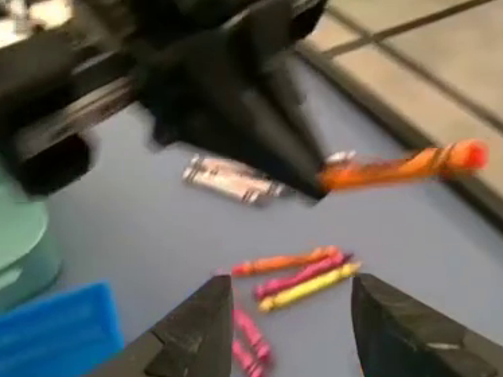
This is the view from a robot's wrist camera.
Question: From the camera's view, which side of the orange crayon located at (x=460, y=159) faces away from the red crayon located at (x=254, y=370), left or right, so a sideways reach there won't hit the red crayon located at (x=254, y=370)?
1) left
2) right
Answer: 2

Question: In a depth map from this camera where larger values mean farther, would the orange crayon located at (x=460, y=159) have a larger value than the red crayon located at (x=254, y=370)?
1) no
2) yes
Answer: 1

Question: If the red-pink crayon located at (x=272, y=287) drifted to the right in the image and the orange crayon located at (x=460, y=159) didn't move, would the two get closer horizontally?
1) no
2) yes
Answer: 2

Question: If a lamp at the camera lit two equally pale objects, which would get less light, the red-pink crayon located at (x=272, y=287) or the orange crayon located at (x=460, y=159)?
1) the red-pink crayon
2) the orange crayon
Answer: 1

